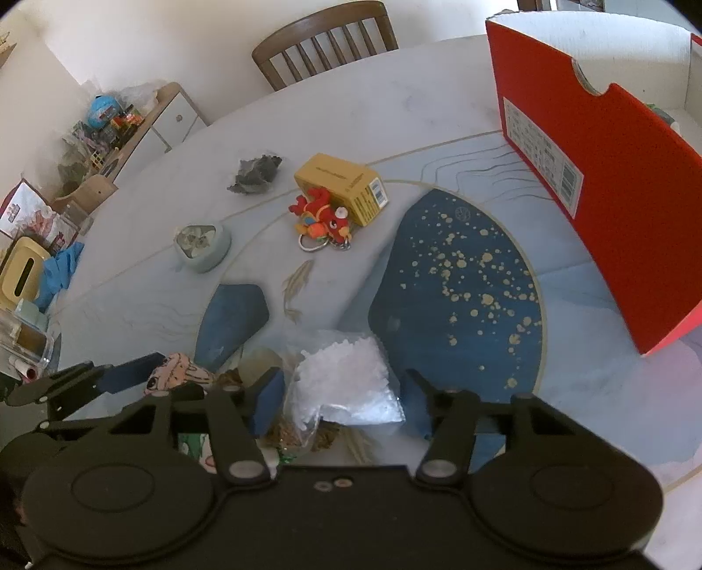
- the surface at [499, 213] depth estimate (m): 0.198
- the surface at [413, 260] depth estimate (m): 0.207
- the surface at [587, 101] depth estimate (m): 0.101
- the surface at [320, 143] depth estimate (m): 0.319
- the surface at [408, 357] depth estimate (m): 0.177
